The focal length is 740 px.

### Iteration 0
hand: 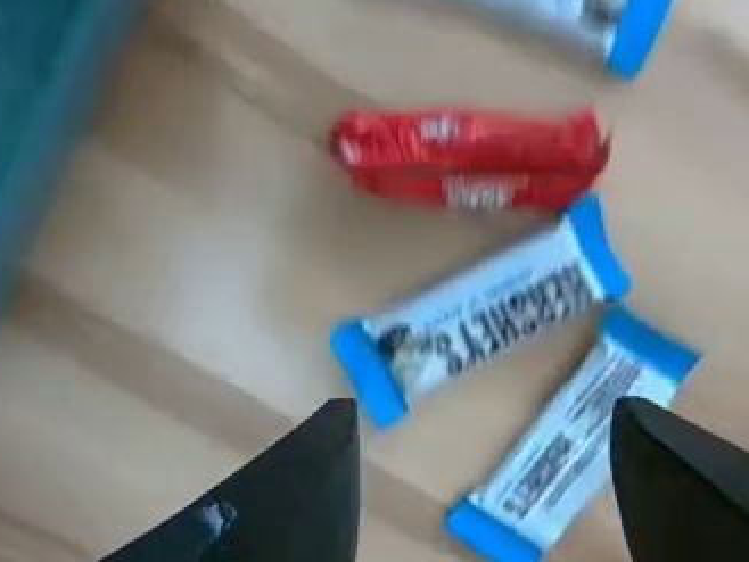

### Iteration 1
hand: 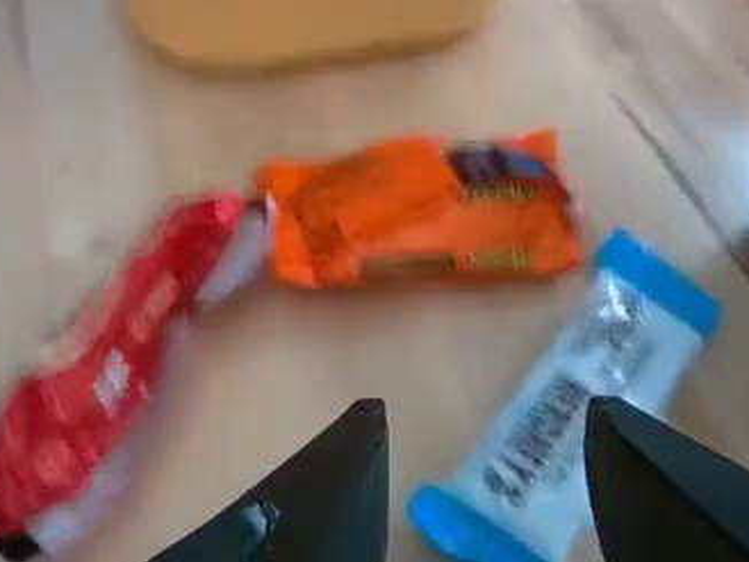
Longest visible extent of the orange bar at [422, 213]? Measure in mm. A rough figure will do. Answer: 74mm
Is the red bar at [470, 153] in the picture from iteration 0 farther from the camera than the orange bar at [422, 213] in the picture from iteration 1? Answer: yep
